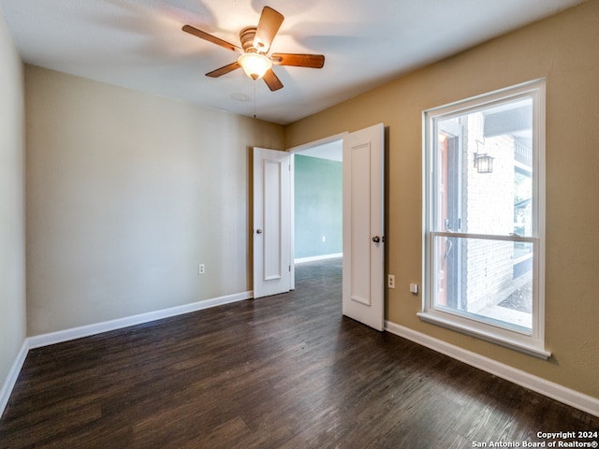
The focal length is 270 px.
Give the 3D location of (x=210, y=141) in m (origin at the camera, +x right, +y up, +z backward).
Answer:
(-1.13, 1.05, -3.45)

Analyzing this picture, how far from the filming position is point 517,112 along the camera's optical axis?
201 centimetres

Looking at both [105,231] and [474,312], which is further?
[105,231]

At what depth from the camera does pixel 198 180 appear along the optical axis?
3.37 m

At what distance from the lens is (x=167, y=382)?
197 cm

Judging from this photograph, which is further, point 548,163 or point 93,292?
point 93,292

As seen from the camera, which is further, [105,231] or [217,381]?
[105,231]

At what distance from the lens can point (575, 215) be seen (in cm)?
171

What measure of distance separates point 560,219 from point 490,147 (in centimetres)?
73

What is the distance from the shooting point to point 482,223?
7.23ft

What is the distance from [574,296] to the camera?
1724mm

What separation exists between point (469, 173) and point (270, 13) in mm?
1918

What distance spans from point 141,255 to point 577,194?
3.72 meters

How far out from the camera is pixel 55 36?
79.4 inches

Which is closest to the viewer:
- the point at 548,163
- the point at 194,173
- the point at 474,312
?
the point at 548,163

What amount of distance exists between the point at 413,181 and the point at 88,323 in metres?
3.43

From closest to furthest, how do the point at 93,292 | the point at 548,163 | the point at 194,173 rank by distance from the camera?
the point at 548,163 → the point at 93,292 → the point at 194,173

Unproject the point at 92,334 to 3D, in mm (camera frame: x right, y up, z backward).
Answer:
(-2049, -1087, -2701)

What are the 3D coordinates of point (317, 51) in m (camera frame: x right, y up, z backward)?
(0.15, 1.40, -2.22)

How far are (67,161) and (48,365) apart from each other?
1.77 meters

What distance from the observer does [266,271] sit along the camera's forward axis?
3861 mm

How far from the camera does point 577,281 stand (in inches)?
67.4

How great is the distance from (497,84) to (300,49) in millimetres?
1504
